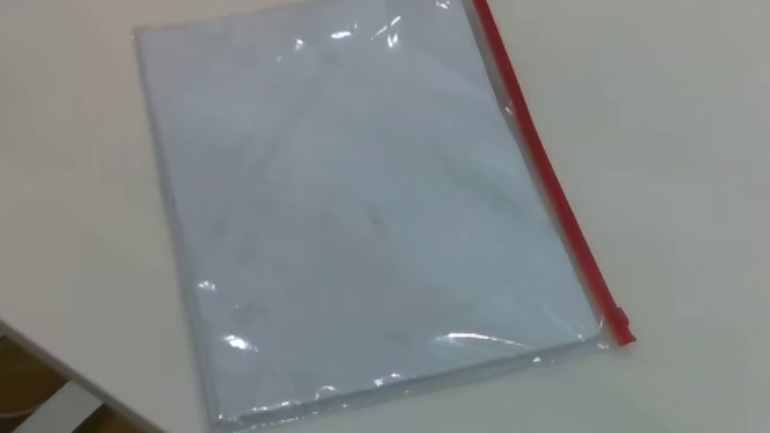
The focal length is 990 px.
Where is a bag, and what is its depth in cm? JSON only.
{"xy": [357, 207], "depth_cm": 60.2}
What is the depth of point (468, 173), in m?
0.623
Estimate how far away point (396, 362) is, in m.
0.547
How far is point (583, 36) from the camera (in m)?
0.700
